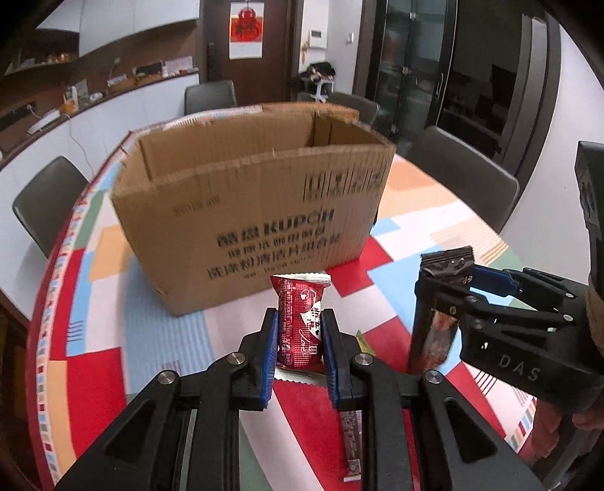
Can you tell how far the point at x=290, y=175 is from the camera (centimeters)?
15.6
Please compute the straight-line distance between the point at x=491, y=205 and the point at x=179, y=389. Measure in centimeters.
69.1
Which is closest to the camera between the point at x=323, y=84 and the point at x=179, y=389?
point at x=179, y=389
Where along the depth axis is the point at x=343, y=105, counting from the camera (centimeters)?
81.3
